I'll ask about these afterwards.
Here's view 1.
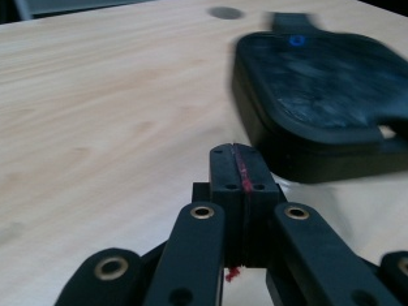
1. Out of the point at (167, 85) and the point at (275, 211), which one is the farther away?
The farther one is the point at (167, 85).
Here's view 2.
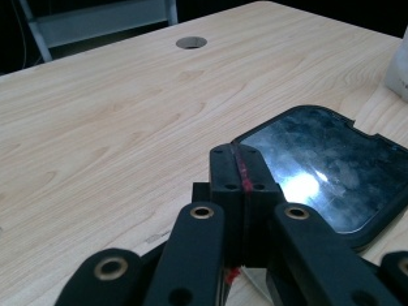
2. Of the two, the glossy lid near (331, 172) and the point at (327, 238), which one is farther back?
the glossy lid near (331, 172)
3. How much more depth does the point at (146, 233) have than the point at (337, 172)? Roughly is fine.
Close to 0.07m.
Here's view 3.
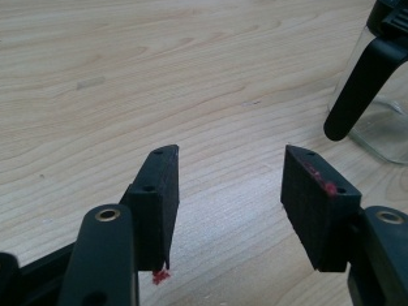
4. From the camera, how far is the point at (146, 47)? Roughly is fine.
I'd estimate 0.27m.
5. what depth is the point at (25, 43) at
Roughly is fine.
The depth is 0.26m.
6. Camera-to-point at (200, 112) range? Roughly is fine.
Depth: 0.21m.
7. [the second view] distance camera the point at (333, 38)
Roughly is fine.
That's 0.44m.
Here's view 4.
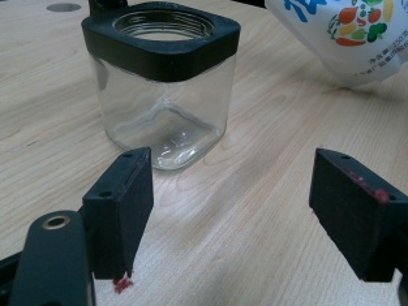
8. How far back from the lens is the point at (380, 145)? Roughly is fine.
Roughly 0.22m.
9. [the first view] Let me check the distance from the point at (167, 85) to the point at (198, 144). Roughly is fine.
Estimated: 0.08m.
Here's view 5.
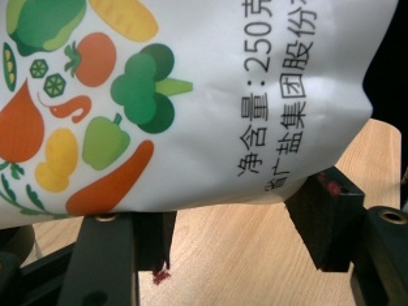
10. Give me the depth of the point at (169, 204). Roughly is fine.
Roughly 0.06m.
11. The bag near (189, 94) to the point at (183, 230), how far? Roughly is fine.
The distance is about 0.16m.
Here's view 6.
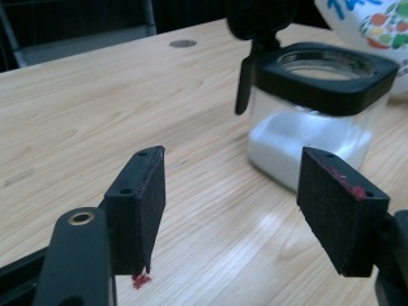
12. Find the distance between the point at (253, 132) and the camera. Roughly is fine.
Estimated at 0.21m.
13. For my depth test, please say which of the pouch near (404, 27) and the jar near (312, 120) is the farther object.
The pouch, by depth.
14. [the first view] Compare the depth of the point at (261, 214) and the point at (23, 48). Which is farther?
It would be the point at (23, 48).
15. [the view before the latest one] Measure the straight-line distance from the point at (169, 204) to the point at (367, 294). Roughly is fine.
~0.05m
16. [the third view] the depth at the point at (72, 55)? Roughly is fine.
Somewhere near 0.25m.
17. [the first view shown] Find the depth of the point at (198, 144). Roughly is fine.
Approximately 0.20m.
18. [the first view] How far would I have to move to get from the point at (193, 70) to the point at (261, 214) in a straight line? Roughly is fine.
About 0.21m, straight-line.
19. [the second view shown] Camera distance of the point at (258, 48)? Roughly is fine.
0.42m, roughly.
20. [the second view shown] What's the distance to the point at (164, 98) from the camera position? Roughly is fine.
0.33m from the camera.
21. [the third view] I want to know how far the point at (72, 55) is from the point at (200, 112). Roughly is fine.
The distance is about 0.13m.
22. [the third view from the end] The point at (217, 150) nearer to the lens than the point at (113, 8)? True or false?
false
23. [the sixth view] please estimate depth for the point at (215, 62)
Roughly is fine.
I'd estimate 0.42m.
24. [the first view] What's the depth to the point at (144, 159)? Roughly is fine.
It's roughly 0.18m from the lens.
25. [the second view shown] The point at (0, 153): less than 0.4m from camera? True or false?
true
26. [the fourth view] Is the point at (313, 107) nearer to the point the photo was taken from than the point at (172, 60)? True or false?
false
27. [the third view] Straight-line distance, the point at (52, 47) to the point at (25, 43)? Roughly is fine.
Looks like 0.03m.
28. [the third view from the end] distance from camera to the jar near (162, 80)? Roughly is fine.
The jar near (162, 80) sits about 0.14m away.
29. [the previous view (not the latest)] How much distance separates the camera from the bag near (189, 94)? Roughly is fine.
The camera is 0.06m from the bag near (189, 94).
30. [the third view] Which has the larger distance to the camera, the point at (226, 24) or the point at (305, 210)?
The point at (226, 24) sits farther back.
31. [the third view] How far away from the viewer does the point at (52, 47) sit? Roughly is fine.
Depth: 0.25m.
